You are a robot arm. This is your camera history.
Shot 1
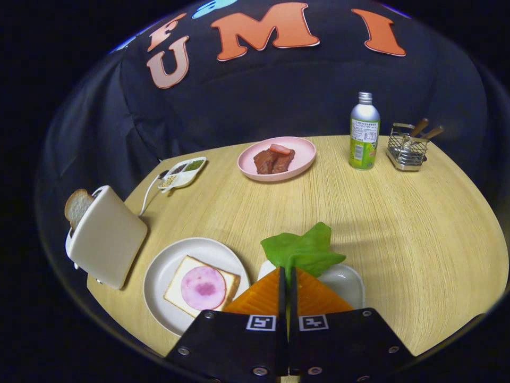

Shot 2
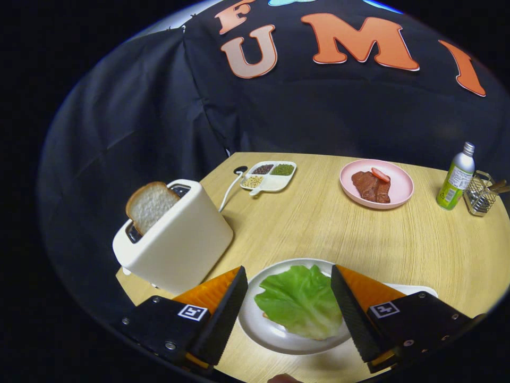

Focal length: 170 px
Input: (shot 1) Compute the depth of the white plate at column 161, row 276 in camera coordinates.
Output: Somewhere near 24.6 cm.
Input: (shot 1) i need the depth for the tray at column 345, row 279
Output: 16.8 cm.
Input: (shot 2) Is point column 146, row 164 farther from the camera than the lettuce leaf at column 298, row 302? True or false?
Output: True.
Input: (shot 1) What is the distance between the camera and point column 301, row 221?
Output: 28.5 cm from the camera.
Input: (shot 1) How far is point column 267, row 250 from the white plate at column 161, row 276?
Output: approx 22.7 cm
